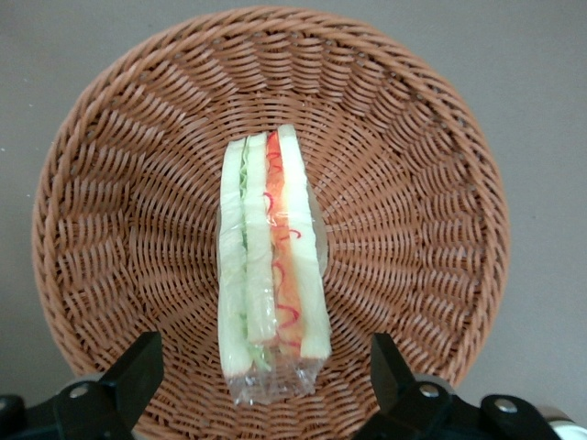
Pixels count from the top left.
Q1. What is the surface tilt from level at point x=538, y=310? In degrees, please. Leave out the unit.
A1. 0

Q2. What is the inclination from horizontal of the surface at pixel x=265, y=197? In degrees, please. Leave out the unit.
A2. 43

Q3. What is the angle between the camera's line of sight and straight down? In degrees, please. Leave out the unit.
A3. 7

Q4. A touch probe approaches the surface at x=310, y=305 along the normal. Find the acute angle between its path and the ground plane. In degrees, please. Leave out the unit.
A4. 47

